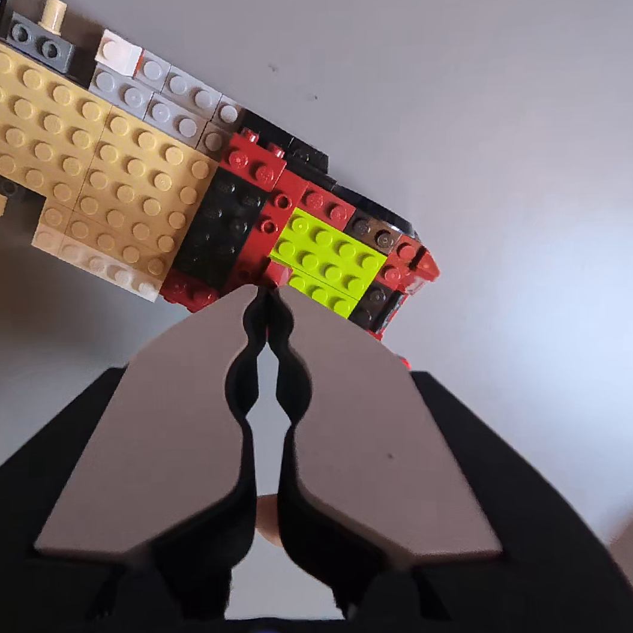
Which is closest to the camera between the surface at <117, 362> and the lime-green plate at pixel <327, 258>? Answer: the lime-green plate at pixel <327, 258>
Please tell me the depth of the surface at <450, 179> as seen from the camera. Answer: 16.5 cm
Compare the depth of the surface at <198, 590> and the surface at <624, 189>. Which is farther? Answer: the surface at <198, 590>
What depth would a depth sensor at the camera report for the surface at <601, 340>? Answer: 19.7 cm
